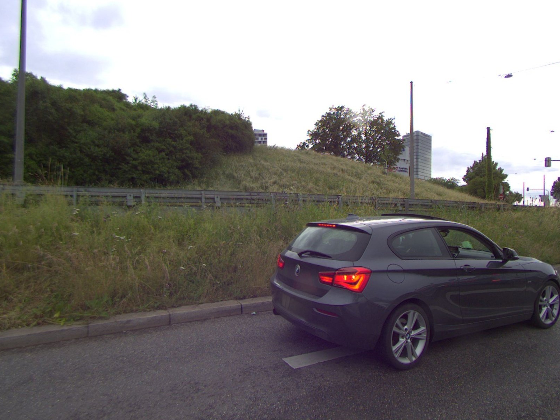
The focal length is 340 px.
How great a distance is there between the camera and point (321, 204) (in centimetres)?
967

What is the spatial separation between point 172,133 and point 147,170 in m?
3.86

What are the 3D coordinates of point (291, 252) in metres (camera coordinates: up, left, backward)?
(-0.40, -0.11, -3.36)

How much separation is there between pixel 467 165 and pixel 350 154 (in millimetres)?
36937

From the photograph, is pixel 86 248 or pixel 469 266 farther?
pixel 86 248

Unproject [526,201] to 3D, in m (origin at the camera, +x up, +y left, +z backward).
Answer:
(0.30, -8.90, -12.45)

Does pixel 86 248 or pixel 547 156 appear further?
pixel 547 156

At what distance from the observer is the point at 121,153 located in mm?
21287

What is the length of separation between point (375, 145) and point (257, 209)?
47287mm

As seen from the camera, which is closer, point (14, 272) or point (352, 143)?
point (14, 272)

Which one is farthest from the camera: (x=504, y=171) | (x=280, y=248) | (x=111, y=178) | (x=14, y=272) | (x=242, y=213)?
(x=504, y=171)

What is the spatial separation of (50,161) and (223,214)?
17.1 metres

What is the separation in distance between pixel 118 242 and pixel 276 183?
68.7 ft

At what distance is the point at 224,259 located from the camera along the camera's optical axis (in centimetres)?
591

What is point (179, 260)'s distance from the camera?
5.72 meters

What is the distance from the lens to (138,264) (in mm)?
4918

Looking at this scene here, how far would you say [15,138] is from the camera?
56.6 feet

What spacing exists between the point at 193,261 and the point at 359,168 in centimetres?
3545

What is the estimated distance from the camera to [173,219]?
669cm

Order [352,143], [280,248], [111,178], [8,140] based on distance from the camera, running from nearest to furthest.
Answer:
[280,248]
[8,140]
[111,178]
[352,143]

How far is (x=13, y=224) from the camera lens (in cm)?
538

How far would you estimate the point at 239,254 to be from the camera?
238 inches

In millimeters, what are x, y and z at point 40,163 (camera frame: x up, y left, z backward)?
(2562, 13778, -19849)
